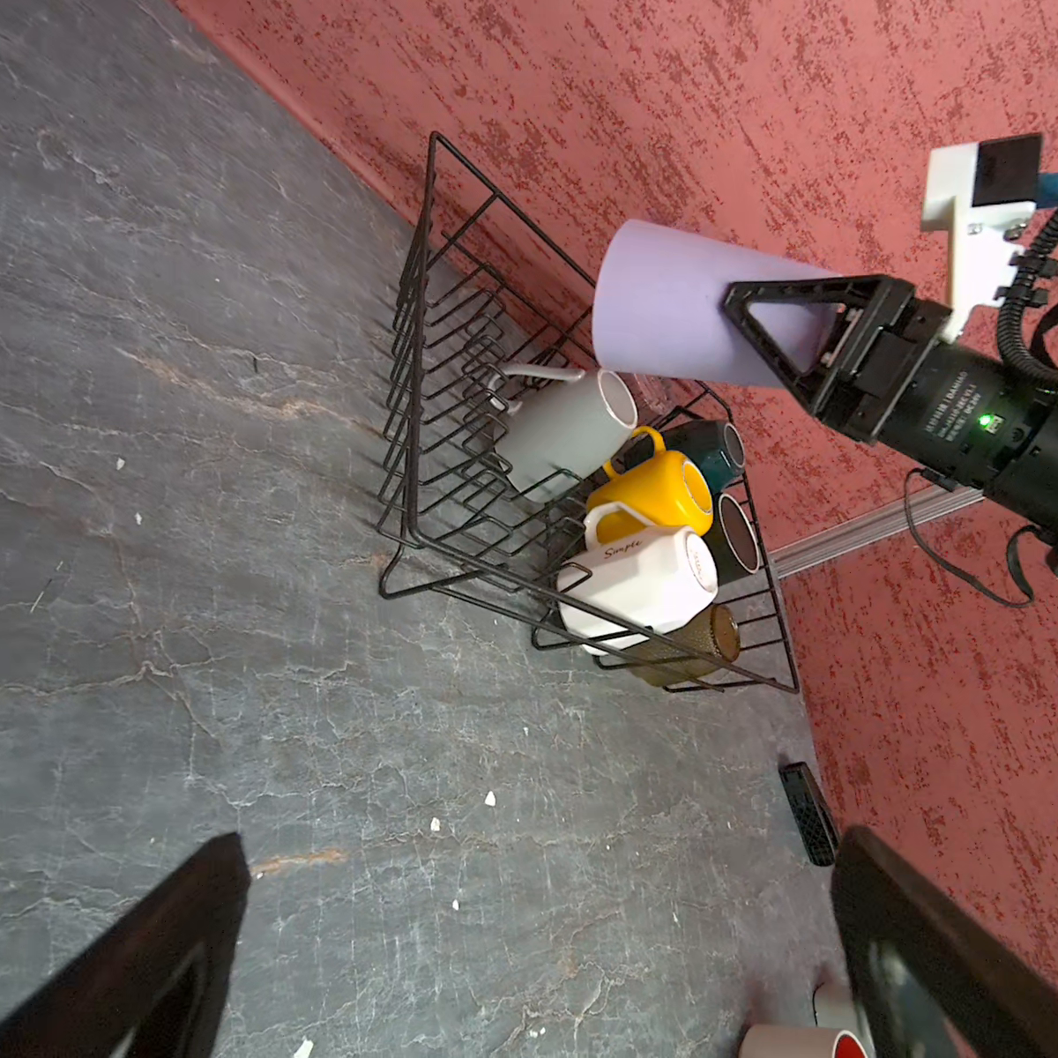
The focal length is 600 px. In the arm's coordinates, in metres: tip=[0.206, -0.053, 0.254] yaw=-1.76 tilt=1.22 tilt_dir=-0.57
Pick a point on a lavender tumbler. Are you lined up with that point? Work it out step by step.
Lavender tumbler: at (670, 302)
Where the gripper would land if lowered straight down: (88, 929)
Error right in the image ≈ 0.131 m
Error up in the image ≈ 0.277 m
Image right, in the arm's axes = (cos(yaw), sin(yaw)) = (cos(-1.76), sin(-1.76)) = (-0.188, -0.982)
Image up, in the arm's axes = (-sin(yaw), cos(yaw)) = (0.982, -0.188)
Move = error right × image right + error up × image up = 0.131 × (-0.188, -0.982) + 0.277 × (0.982, -0.188) = (0.247, -0.181) m
Goal = tip + move = (0.206, -0.053) + (0.247, -0.181) = (0.453, -0.234) m
Length of the move = √(0.247² + (-0.181)²) = 0.306 m
Lined up (within 0.02 m)? 0.306 ≥ 0.02, so no
